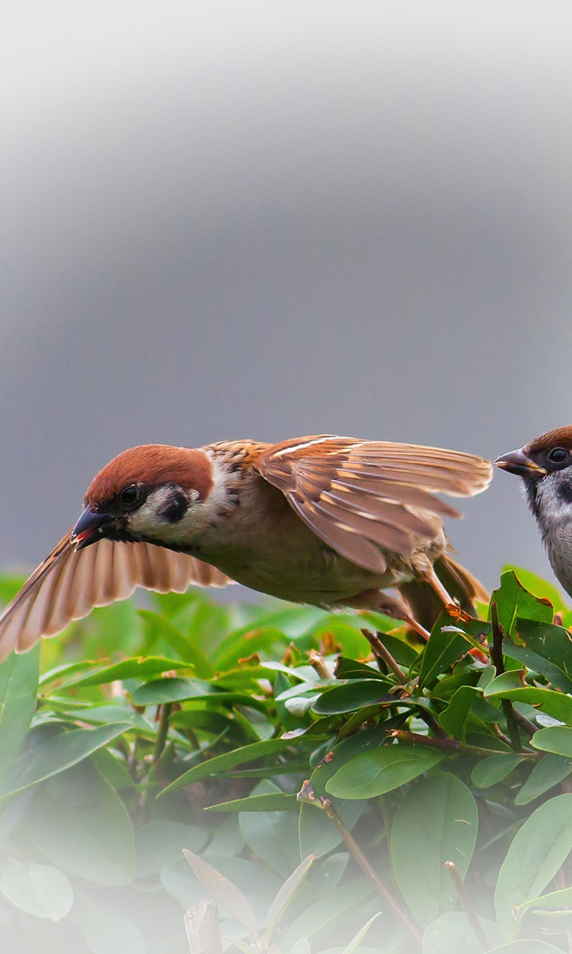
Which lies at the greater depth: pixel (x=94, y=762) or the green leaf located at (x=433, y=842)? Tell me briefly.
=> My answer is pixel (x=94, y=762).
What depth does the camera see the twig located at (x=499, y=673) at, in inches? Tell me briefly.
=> Roughly 13.1 inches.
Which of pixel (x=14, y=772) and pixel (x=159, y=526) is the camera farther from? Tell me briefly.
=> My answer is pixel (x=159, y=526).
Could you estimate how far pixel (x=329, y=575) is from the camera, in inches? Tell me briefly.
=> Maybe 18.1 inches.
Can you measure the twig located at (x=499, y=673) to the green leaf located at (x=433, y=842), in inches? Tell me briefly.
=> 1.8 inches or so.
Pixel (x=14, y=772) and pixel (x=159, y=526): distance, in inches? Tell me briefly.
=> Around 4.4 inches.
